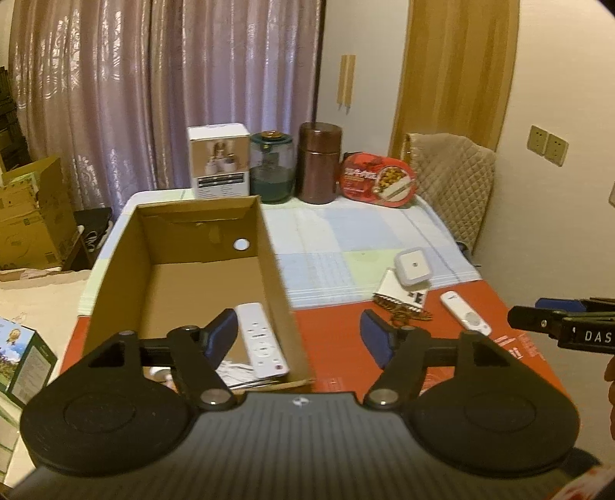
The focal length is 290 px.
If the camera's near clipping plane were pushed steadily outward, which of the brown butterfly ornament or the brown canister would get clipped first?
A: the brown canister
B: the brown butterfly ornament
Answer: B
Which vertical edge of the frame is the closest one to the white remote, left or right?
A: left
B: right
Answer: B
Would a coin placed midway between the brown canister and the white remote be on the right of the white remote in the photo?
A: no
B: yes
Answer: A
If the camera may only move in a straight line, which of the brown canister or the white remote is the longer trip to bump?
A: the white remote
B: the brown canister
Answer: B
